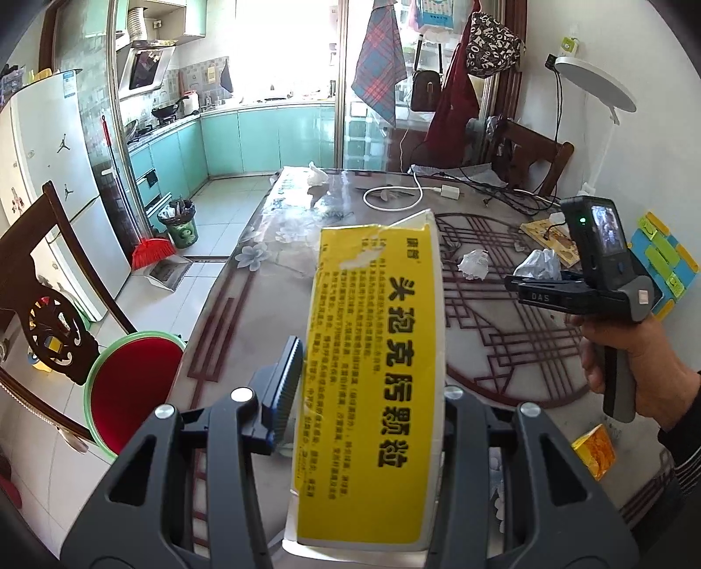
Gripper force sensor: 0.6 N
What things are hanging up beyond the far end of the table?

A plaid cloth, a dark bag with a strap, a dark red garment and a black-and-white patterned bag are hanging there.

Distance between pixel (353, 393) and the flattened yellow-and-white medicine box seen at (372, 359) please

Somewhere around 0.4 inches.

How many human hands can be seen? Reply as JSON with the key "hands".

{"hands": 1}

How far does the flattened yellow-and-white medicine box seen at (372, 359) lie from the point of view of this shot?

Somewhere near 2.9 inches.

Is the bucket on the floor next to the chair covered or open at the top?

Open at the top

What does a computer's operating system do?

It manages the computer's hardware and lets other programs run on it.

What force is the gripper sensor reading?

0.6 N

